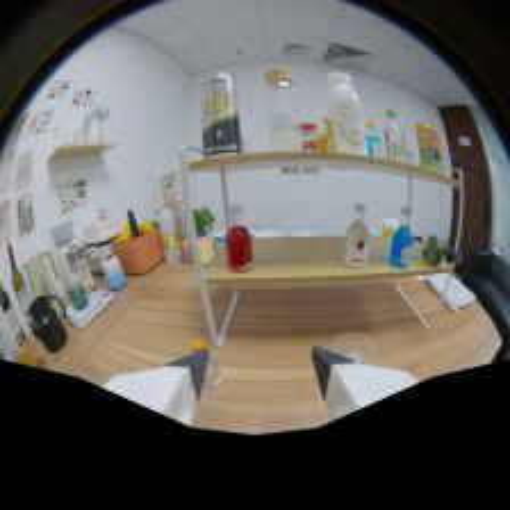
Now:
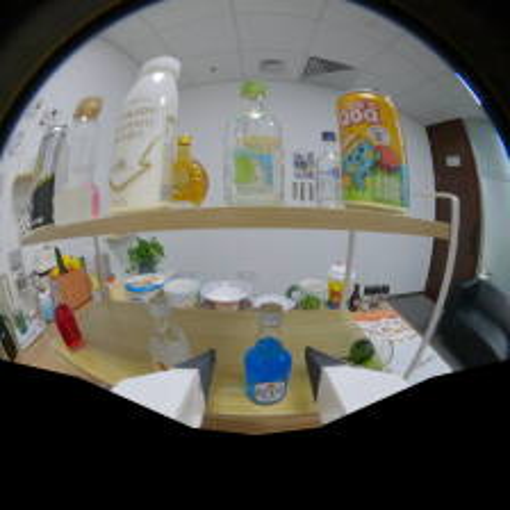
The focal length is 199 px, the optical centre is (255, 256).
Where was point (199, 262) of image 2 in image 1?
hidden
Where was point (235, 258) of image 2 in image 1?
[276, 224]
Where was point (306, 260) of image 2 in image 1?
[341, 225]
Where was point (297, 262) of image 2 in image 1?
[332, 227]
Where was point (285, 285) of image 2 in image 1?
hidden
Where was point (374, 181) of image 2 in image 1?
[432, 159]
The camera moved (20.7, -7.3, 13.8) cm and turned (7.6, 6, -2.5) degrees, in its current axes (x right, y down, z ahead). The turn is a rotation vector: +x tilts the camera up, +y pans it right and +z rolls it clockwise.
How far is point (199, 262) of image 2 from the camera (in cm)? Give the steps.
Same point in image 1: hidden, so can't triangulate
Depth ≈ 204.4 cm
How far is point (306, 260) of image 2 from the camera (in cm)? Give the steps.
Same point in image 1: (341, 225)
Lens distortion: too large to triangulate
Depth ≈ 202.0 cm
